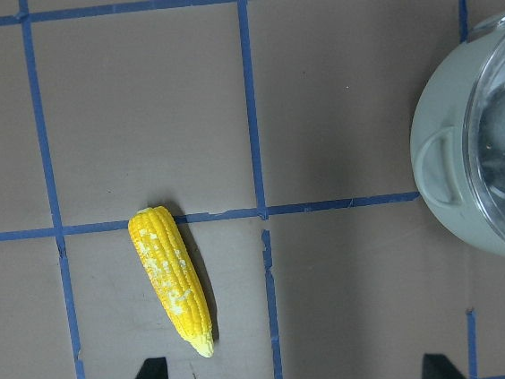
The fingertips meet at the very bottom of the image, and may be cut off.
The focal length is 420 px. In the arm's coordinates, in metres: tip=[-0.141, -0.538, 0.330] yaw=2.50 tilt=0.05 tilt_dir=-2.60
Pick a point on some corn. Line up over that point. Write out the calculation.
Corn: at (154, 233)
Going straight down, the gripper lands at: (267, 246)
Error right in the picture ≈ -0.122 m
Error up in the picture ≈ 0.024 m
Picture right, in the arm's axes = (cos(yaw), sin(yaw)) = (cos(2.50), sin(2.50)) = (-0.801, 0.598)
Picture up, in the arm's axes = (-sin(yaw), cos(yaw)) = (-0.598, -0.801)
Move = error right · picture right + error up · picture up = -0.122 · (-0.801, 0.598) + 0.024 · (-0.598, -0.801) = (0.083, -0.092) m
New position = tip + move = (-0.141, -0.538) + (0.083, -0.092) = (-0.058, -0.630) m
Distance to move = √(0.083² + (-0.092)²) = 0.124 m
Lined up before the move (within 0.02 m)? 0.124 ≥ 0.02, so no
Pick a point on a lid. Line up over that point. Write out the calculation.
Lid: at (504, 116)
Going straight down, the gripper lands at: (267, 246)
Error right in the picture ≈ 0.248 m
Error up in the picture ≈ 0.137 m
Picture right, in the arm's axes = (cos(yaw), sin(yaw)) = (cos(2.50), sin(2.50)) = (-0.801, 0.598)
Picture up, in the arm's axes = (-sin(yaw), cos(yaw)) = (-0.598, -0.801)
Move = error right · picture right + error up · picture up = 0.248 · (-0.801, 0.598) + 0.137 · (-0.598, -0.801) = (-0.281, 0.039) m
New position = tip + move = (-0.141, -0.538) + (-0.281, 0.039) = (-0.422, -0.499) m
Distance to move = √((-0.281)² + 0.039²) = 0.284 m
Lined up before the move (within 0.02 m)? 0.284 ≥ 0.02, so no
